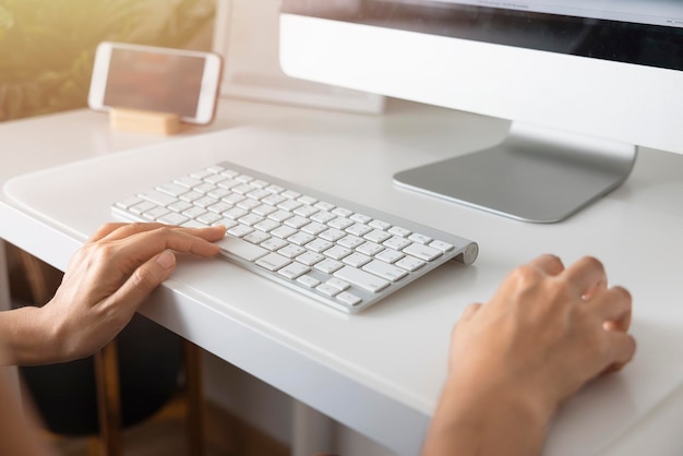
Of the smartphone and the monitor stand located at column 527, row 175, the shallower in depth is the monitor stand.
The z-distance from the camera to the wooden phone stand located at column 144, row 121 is 48.0 inches.
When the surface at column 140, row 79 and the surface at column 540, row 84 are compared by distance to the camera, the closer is the surface at column 540, row 84.
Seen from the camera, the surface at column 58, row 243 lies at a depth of 37.1 inches.
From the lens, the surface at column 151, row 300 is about 34.3 inches away.
